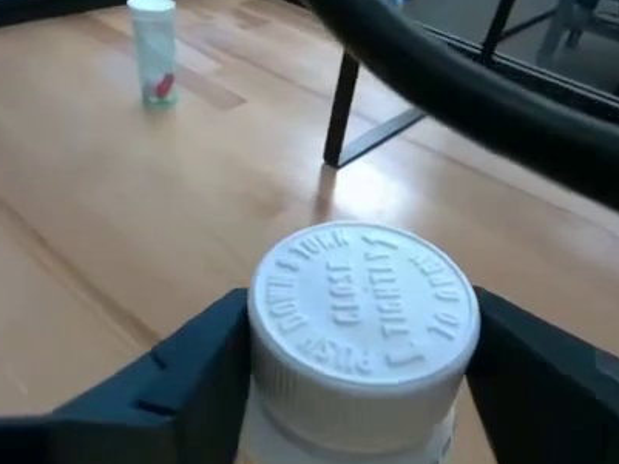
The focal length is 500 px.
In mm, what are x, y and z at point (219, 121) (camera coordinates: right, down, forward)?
(-56, -70, 316)

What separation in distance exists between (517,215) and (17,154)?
0.893 feet

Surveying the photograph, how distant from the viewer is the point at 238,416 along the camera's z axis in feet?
0.291

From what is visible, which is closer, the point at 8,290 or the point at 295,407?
the point at 295,407

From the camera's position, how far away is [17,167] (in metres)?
0.259

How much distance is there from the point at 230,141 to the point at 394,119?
0.115m

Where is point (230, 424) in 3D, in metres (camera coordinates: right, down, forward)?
(-0.013, 0.032, 0.084)

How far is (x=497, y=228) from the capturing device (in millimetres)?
264

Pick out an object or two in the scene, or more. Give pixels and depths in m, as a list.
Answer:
- cap (363, 318): 0.087 m

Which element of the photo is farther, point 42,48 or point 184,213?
point 42,48

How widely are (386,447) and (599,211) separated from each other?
259mm

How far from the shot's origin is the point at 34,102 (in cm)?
31.0

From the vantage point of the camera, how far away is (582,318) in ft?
0.729

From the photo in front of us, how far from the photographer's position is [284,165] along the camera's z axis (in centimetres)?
28.7

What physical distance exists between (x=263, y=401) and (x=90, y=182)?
0.200 metres

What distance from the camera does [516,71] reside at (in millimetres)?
397

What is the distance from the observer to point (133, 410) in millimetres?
59

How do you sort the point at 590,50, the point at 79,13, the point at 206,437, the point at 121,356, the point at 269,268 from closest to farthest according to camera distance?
the point at 206,437 → the point at 269,268 → the point at 121,356 → the point at 79,13 → the point at 590,50
